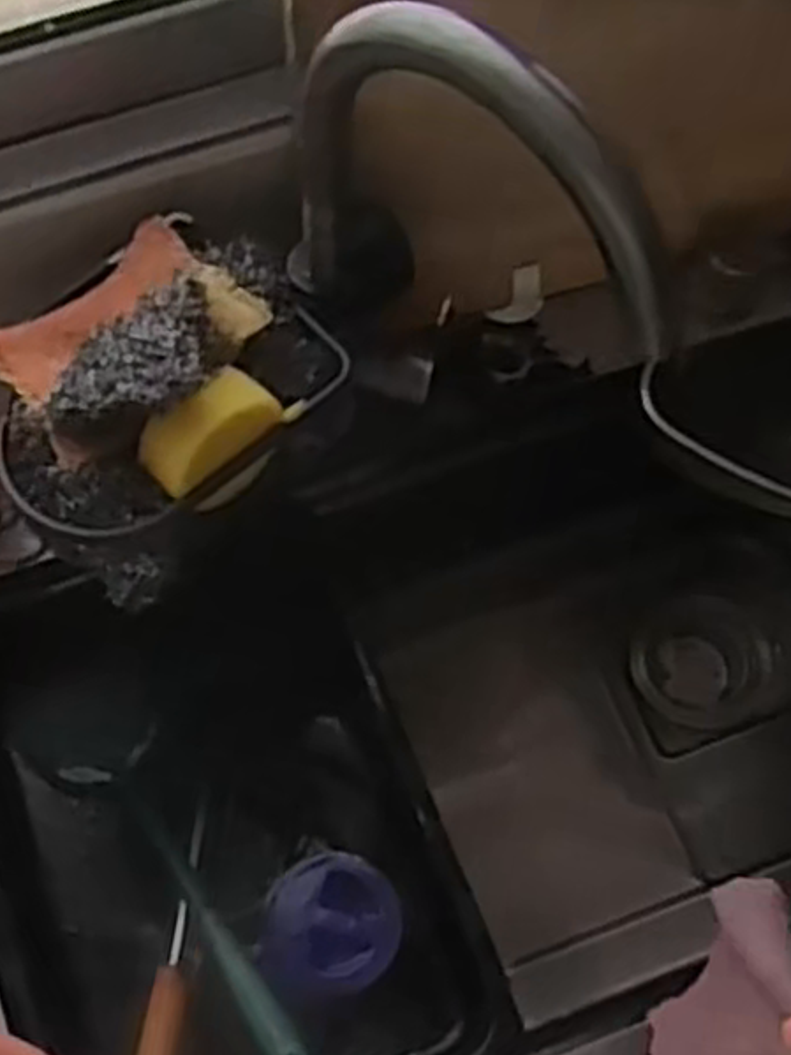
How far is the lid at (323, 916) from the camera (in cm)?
73.9
